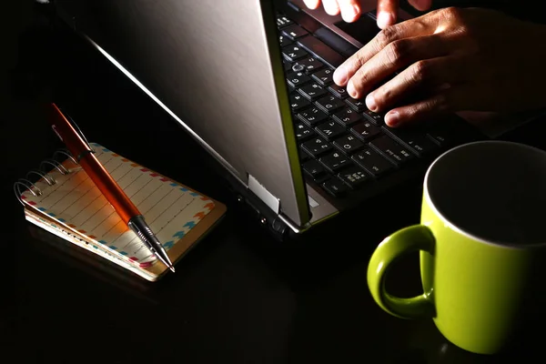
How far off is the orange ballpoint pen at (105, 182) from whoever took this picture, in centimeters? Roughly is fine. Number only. 76
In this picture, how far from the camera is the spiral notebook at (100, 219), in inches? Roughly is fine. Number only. 30
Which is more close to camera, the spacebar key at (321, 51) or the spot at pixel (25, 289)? spot at pixel (25, 289)
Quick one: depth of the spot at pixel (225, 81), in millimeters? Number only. 662
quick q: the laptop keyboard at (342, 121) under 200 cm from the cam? yes
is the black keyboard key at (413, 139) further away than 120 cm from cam no
